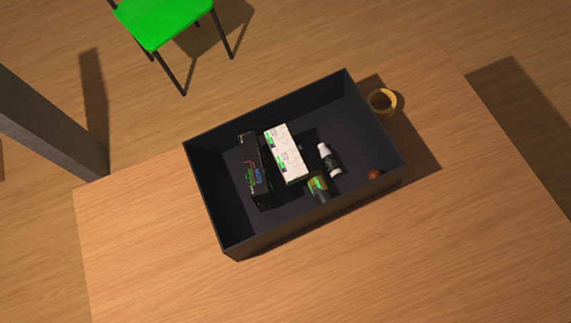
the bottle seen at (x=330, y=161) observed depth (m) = 1.35
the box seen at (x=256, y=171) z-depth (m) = 1.24
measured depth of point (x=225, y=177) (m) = 1.43
